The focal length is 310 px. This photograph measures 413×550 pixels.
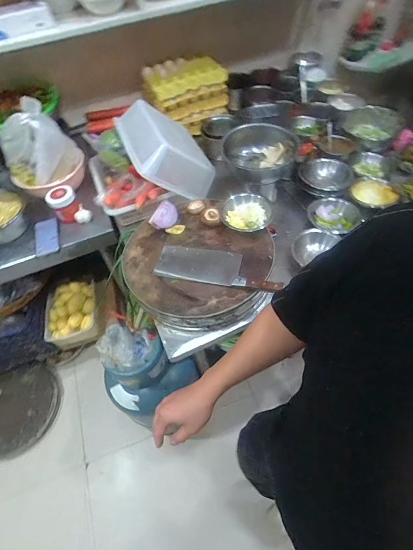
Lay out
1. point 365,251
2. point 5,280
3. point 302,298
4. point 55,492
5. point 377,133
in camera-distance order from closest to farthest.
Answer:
point 365,251, point 302,298, point 5,280, point 377,133, point 55,492

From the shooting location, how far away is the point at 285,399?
130.6cm

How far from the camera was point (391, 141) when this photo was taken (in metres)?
1.09

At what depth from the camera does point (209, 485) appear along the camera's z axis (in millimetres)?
1256

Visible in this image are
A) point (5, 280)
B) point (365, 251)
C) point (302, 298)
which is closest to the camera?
point (365, 251)

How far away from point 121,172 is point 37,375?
1.09 metres

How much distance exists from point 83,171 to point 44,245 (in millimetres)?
305

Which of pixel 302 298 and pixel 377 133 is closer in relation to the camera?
pixel 302 298

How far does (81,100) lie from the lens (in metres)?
1.32

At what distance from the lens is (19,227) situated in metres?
1.02

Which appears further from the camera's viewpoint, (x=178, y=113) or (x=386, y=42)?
(x=386, y=42)

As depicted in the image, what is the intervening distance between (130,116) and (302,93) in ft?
2.61

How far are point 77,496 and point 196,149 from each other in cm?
150.7

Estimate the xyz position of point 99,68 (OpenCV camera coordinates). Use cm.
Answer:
(-41.2, -79.5, 118.1)

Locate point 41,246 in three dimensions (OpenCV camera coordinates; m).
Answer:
(-0.543, -0.094, 1.007)

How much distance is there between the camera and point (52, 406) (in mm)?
1421

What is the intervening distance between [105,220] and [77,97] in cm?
66.7

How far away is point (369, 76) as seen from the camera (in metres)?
1.42

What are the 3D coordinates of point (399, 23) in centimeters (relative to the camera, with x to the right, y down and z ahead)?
(84.7, -110.5, 134.5)

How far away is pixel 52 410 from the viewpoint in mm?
1410

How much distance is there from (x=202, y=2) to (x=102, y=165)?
689 millimetres

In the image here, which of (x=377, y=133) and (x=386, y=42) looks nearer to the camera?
(x=377, y=133)

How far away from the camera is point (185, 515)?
4.071 ft
